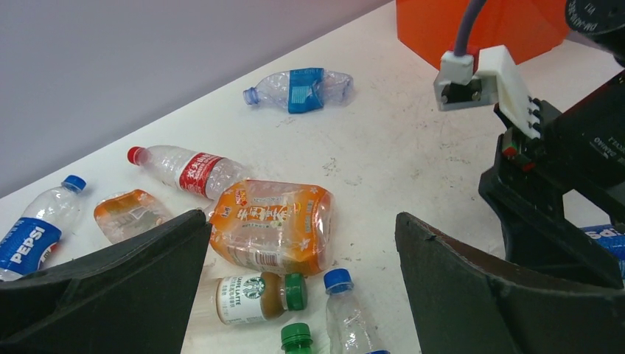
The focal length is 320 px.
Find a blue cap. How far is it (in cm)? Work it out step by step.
Position in the image: (337, 276)
Endpoints: (324, 284), (350, 277)
Span in the image = √((350 - 324)² + (284 - 277)²) = 27 px
Physical span ≈ 2.9 cm
Depth = focal length · physical span / span in the image = 320 · 2.9 / 27 = 34.4 cm
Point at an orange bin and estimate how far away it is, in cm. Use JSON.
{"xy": [517, 23], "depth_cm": 49.1}
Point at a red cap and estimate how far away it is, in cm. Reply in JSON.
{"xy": [133, 153], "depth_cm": 53.6}
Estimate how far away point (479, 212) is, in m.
0.405
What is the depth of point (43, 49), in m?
0.506
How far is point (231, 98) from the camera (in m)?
0.659
